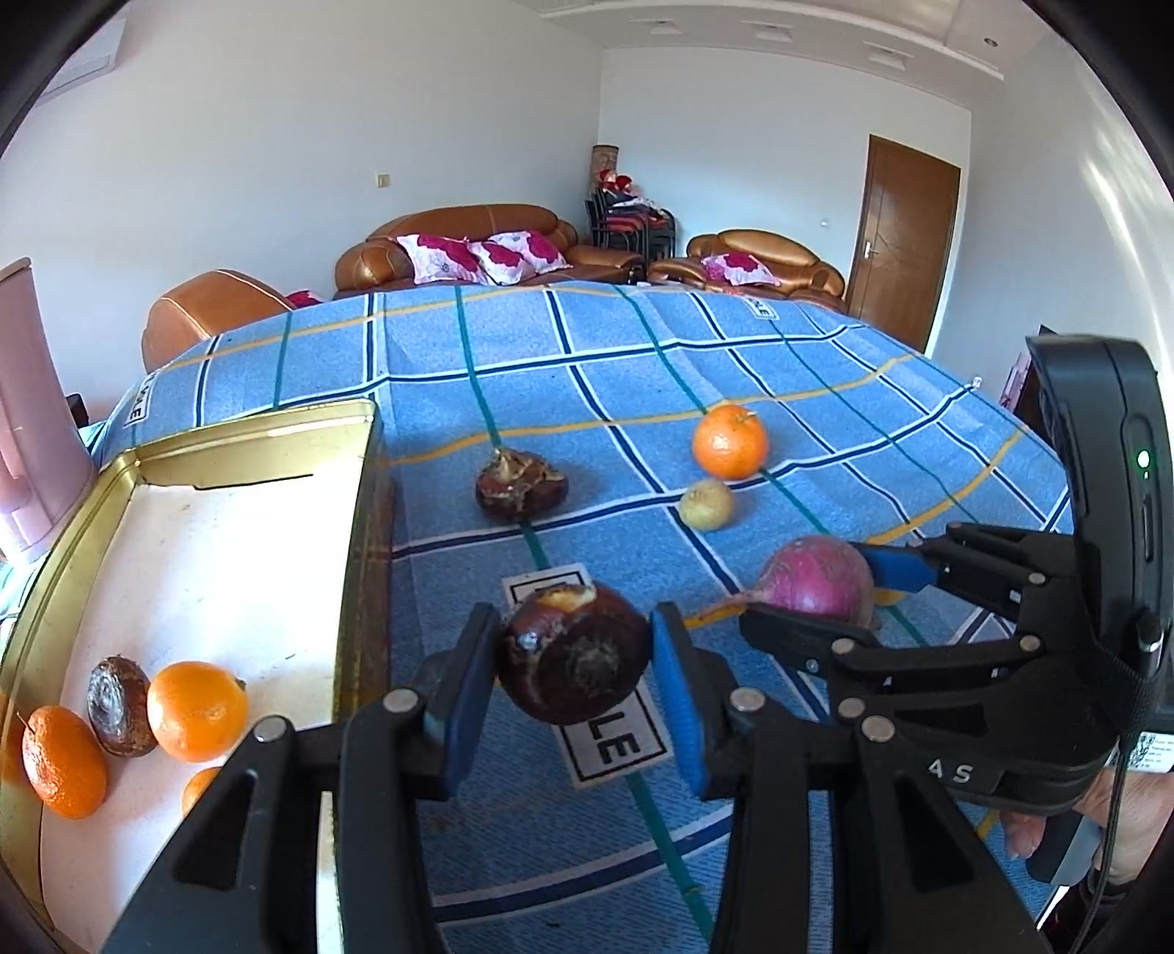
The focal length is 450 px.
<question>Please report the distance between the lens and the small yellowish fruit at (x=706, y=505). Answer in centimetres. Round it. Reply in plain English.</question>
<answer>The depth of the small yellowish fruit at (x=706, y=505) is 21 centimetres.</answer>
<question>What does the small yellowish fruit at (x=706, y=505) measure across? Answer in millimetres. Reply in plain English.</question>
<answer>To fit around the small yellowish fruit at (x=706, y=505), the fingers should spread 28 millimetres.</answer>
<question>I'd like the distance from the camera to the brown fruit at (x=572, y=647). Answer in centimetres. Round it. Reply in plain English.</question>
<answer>The range from the camera to the brown fruit at (x=572, y=647) is 10 centimetres.</answer>
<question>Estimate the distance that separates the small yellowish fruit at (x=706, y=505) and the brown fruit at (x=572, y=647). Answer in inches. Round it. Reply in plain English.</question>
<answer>The brown fruit at (x=572, y=647) lies at a distance from the small yellowish fruit at (x=706, y=505) of about 5 inches.</answer>
